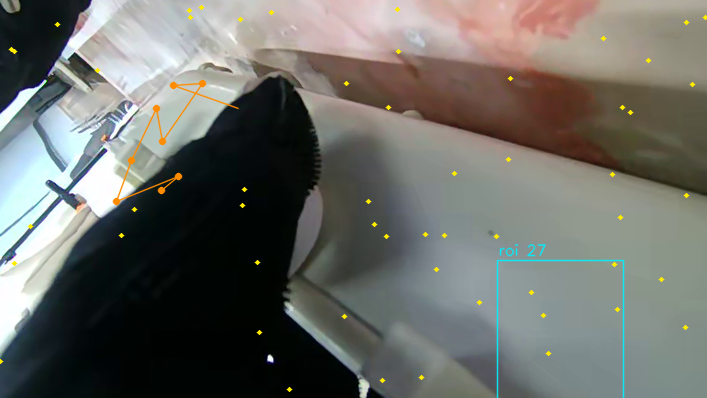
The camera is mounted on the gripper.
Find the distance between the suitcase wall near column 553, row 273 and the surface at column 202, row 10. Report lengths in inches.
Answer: Approximately 6.9 inches.
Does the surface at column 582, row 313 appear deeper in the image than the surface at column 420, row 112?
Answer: No.
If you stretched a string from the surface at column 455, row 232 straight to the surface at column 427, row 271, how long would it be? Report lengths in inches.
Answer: Approximately 0.4 inches.
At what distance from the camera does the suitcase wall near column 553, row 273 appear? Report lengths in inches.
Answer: Approximately 4.0 inches.
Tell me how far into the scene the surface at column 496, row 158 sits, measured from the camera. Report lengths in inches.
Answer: Approximately 4.6 inches.
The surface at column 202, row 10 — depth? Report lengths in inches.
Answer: Approximately 8.2 inches.
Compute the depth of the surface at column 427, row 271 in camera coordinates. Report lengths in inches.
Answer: Approximately 4.3 inches.
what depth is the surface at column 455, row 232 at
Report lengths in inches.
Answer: Approximately 4.4 inches.
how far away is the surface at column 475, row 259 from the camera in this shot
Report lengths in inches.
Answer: Approximately 4.2 inches.
